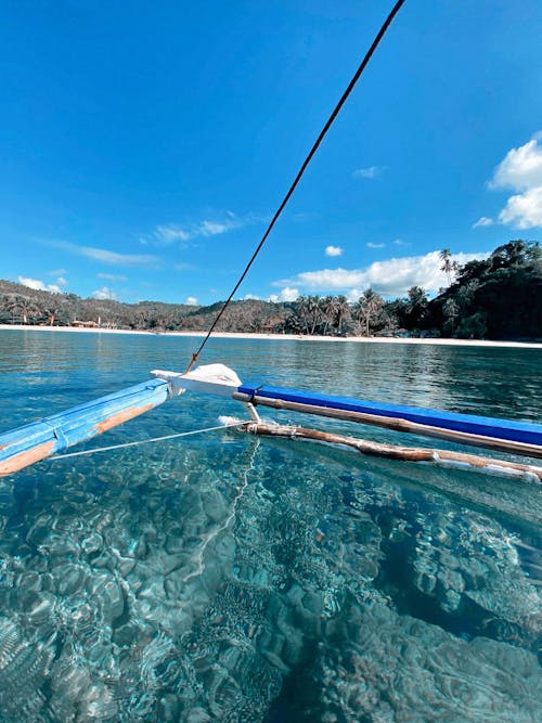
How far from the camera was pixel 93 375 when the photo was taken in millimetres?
14945

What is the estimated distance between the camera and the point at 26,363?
1808 centimetres

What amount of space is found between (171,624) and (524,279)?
8732 cm

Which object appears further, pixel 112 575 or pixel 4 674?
pixel 112 575

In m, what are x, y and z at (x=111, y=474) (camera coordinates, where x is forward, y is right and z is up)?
(4.62, -2.53, -1.79)

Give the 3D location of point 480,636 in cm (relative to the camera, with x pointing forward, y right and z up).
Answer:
(220, 159, -208)

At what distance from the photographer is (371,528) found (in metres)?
3.46

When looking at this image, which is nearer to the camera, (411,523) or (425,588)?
(425,588)

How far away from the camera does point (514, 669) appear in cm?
197

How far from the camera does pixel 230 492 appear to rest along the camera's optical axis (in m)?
4.20

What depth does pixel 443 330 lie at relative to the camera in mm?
76125

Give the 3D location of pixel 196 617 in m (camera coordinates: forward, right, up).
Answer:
(2.34, -0.60, -2.05)

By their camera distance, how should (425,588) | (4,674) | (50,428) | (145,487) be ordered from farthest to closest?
(145,487), (50,428), (425,588), (4,674)

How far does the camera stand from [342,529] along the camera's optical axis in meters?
3.42

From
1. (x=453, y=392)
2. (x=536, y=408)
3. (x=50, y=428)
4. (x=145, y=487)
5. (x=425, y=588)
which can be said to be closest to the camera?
(x=425, y=588)

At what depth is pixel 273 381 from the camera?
15.8m

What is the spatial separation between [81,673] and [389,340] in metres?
80.9

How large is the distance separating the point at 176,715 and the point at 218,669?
33 cm

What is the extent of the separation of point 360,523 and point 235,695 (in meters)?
2.16

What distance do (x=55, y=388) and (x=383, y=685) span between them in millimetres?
13174

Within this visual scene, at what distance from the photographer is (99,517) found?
11.5ft

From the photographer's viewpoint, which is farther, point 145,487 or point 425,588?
point 145,487

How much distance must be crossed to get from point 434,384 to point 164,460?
47.3 ft
